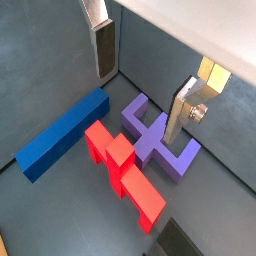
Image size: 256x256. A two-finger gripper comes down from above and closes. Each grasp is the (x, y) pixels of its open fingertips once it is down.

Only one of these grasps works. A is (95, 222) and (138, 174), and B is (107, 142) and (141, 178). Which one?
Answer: B

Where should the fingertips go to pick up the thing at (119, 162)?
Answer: [[102, 174], [136, 150]]

